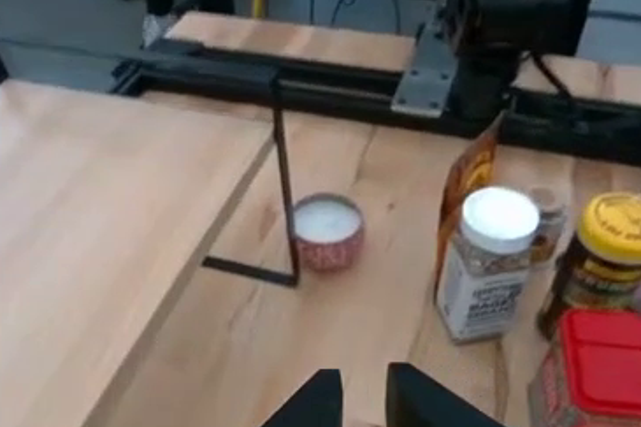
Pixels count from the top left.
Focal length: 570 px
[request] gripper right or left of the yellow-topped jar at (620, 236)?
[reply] left
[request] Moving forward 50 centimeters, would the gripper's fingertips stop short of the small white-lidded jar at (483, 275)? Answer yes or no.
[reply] No
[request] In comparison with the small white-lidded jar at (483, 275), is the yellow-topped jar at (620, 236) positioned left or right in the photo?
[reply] right
